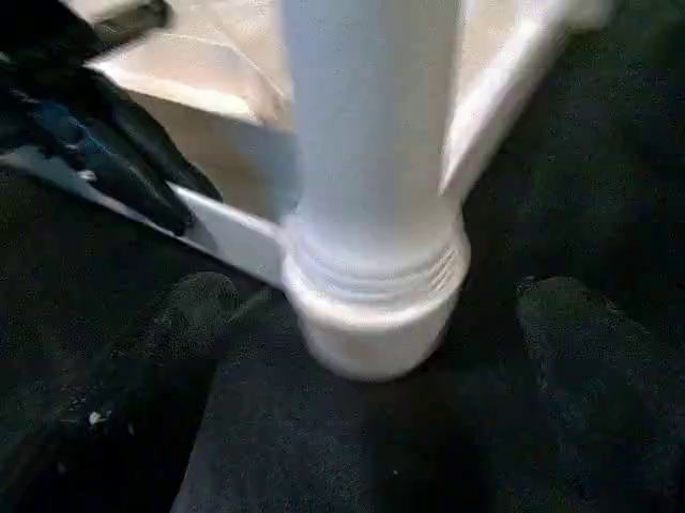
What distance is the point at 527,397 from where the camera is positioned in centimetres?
18.6

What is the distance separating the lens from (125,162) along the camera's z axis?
0.625ft

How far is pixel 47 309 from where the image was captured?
0.237 meters

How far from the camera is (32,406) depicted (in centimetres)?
20.0

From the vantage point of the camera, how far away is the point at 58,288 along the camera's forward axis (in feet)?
0.807

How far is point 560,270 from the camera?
0.703 ft

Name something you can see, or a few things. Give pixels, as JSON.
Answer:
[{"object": "corner socket", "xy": [370, 309]}]

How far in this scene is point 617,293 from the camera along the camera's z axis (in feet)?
0.665
